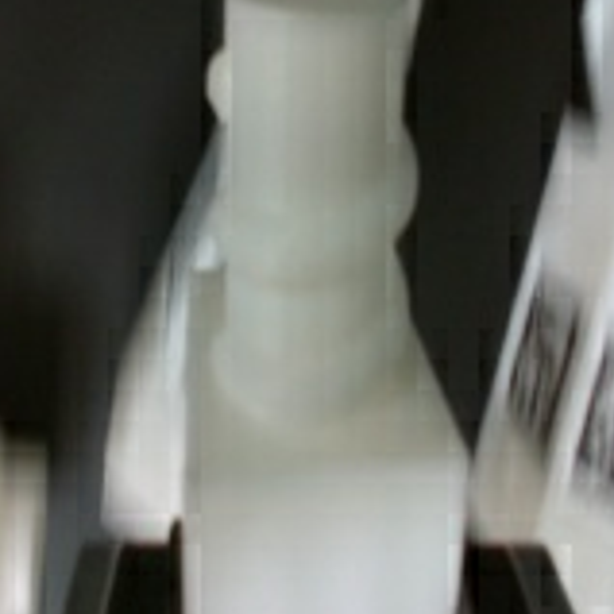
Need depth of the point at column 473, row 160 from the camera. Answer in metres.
0.167

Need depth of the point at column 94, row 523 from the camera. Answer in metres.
0.163

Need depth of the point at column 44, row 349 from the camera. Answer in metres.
0.153

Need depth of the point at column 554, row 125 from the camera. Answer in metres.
0.170

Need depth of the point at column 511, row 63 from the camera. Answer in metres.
0.165

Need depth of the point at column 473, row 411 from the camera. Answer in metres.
0.180

